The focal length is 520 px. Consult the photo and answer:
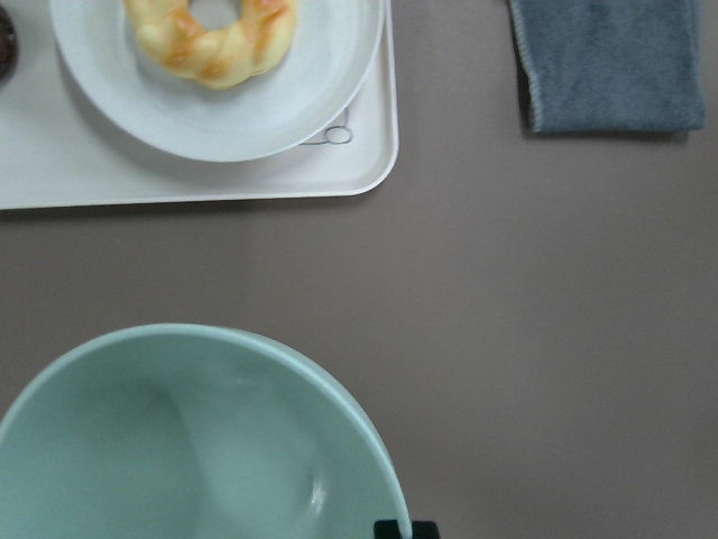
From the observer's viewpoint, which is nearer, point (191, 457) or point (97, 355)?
point (97, 355)

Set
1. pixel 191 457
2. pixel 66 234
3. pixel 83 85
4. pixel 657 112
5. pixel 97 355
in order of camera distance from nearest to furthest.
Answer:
pixel 97 355 < pixel 191 457 < pixel 83 85 < pixel 66 234 < pixel 657 112

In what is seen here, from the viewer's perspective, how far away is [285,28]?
323 mm

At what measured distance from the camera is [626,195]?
0.37 m

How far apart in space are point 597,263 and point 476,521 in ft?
0.66

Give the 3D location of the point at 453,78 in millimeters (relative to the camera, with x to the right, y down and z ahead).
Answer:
(64, -129, 354)

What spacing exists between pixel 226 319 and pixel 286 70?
0.17 meters

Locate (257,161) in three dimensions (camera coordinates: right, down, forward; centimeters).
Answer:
(-6.8, -7.0, 34.2)

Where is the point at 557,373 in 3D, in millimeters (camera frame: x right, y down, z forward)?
(139, 74, 366)

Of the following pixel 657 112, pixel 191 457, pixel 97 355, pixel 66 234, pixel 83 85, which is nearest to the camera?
pixel 97 355

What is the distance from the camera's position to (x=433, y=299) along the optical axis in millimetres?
357

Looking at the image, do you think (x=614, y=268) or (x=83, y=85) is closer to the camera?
(x=83, y=85)

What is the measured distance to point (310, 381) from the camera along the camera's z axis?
180mm

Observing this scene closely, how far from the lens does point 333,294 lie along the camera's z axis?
35.2 cm

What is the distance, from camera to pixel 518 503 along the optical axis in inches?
14.41

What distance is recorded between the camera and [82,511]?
180 mm

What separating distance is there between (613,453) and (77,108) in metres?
0.43

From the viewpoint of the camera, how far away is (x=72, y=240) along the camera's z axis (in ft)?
1.11

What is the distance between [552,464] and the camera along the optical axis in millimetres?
367

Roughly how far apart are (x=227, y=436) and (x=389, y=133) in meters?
0.23

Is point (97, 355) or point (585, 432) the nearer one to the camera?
point (97, 355)

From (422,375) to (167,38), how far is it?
0.878ft
